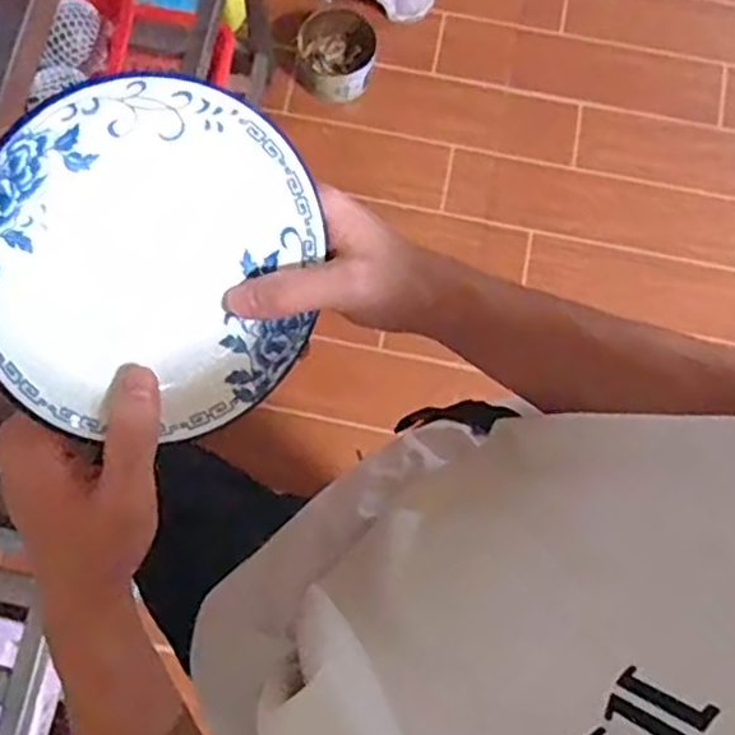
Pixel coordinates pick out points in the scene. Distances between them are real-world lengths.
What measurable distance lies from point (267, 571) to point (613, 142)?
1.305 m

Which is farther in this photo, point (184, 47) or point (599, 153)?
point (599, 153)

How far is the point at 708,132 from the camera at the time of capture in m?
1.552

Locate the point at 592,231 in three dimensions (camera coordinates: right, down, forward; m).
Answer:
(0.423, -0.258, 1.503)

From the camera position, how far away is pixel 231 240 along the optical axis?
0.365 meters

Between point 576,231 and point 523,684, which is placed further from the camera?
point 576,231

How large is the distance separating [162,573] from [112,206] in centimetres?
49.2

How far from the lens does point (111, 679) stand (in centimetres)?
36.8

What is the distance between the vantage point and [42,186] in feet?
1.022

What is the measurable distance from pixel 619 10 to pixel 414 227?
2.041 ft

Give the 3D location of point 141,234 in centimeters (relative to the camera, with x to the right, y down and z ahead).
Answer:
(-10.2, -6.0, 34.5)

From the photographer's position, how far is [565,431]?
1.353 ft

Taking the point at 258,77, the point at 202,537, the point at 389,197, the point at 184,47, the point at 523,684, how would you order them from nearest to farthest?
the point at 523,684 < the point at 202,537 < the point at 184,47 < the point at 258,77 < the point at 389,197

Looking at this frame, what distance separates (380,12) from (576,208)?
54.3 centimetres

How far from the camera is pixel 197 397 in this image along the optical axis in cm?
37.0

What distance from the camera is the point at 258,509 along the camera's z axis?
79.0cm

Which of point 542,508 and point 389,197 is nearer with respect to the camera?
point 542,508

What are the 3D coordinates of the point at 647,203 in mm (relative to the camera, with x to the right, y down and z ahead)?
(529, -312, 1511)

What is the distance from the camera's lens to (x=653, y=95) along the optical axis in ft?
5.126

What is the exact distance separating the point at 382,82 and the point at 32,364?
135.9 centimetres

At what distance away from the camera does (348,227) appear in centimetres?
37.5

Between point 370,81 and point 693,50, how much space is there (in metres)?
0.667

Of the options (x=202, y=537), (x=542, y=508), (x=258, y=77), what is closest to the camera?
(x=542, y=508)
